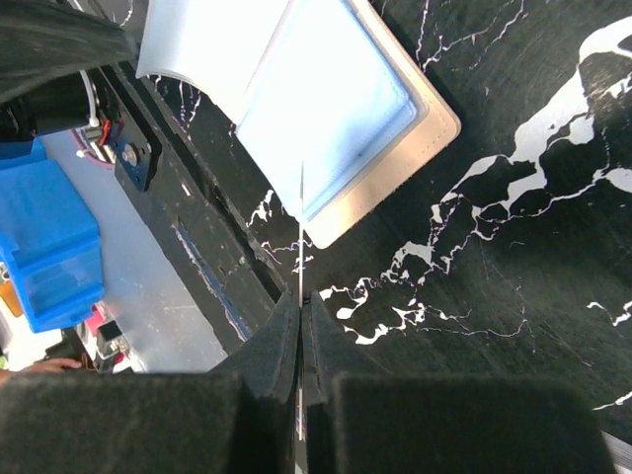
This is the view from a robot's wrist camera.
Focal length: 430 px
The distance from the camera to the surface at (359,159) is 18.0 cm.
The surface at (510,352) sits 17.3 cm from the camera.
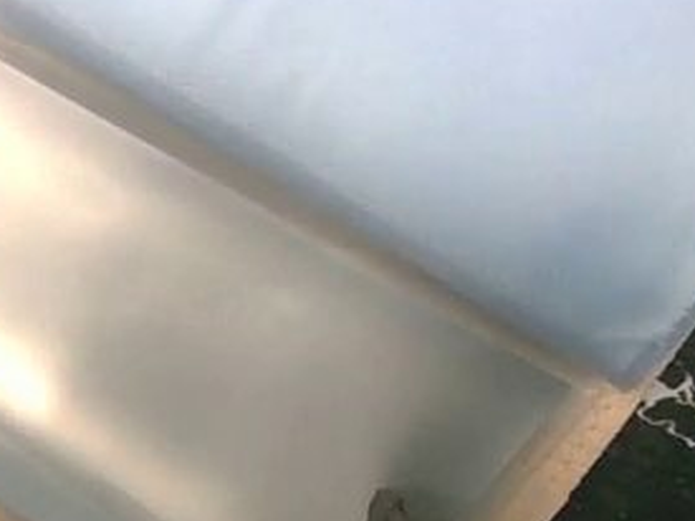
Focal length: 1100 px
The distance from the camera to the surface at (554,284) is 13.5 cm.
The surface at (107,213) sits 14.2 cm from the camera.
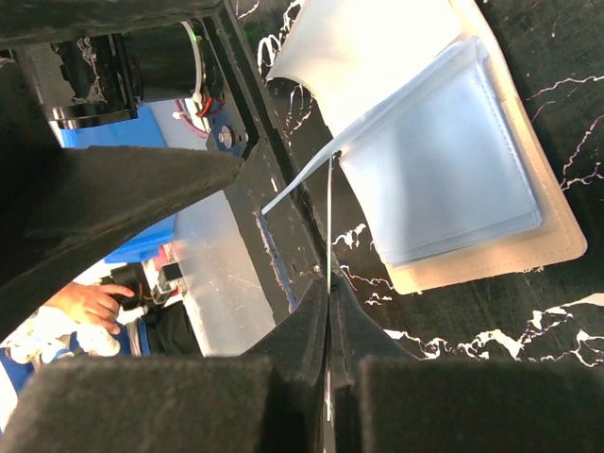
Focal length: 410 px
The distance from the camera to the surface at (263,111) is 31.0 cm.
The surface at (448,43) sits 14.7 cm from the camera.
